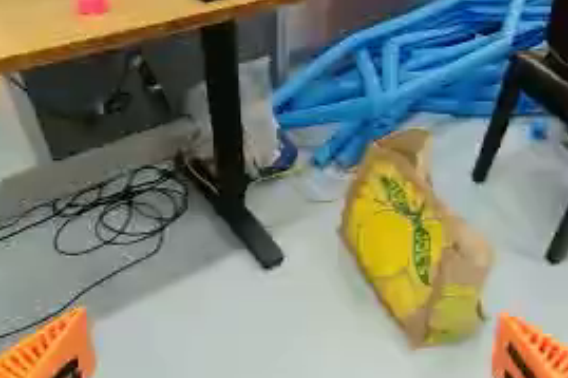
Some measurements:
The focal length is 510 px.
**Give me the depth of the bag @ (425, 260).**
Approx. 116.2cm

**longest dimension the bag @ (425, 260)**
Approx. 49.6cm

